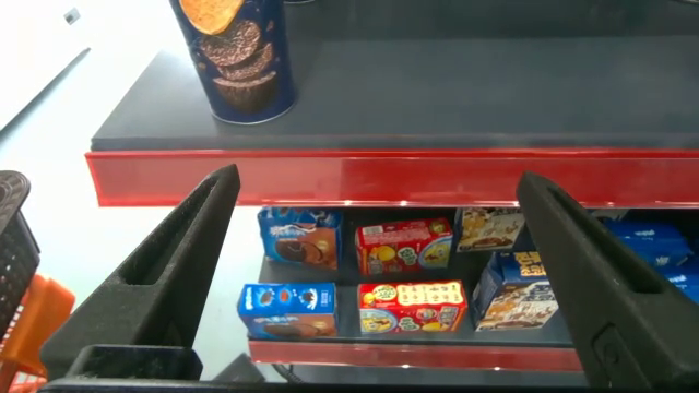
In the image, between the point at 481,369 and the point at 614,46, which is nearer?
the point at 614,46

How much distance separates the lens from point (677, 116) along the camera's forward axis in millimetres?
244

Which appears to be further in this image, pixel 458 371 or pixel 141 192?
pixel 458 371

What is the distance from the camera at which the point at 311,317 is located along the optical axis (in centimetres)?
46.8

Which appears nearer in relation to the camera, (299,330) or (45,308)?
(45,308)

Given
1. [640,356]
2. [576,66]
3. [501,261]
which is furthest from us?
[501,261]

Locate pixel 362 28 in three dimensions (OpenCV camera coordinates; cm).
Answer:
(1.2, -16.1, 33.2)

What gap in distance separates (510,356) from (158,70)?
55.6 centimetres

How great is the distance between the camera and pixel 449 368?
0.535 metres

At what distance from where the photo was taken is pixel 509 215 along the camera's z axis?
523 mm

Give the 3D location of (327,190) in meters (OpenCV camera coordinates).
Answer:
(-0.015, -0.008, 0.249)

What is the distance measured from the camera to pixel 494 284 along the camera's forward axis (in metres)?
0.437

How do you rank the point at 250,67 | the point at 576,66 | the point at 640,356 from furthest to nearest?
the point at 576,66, the point at 250,67, the point at 640,356

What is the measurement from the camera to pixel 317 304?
47.0 cm

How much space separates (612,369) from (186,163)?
0.799 feet

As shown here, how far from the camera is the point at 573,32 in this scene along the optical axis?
0.322 metres

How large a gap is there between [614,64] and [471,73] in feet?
0.395

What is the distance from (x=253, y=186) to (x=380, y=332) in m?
0.343

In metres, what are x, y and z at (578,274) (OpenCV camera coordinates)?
(0.060, 0.019, 0.092)

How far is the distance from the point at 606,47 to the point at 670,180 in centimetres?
13.5

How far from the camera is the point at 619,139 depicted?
0.234m

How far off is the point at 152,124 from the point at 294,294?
0.298 m

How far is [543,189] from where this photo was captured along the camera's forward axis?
0.113m
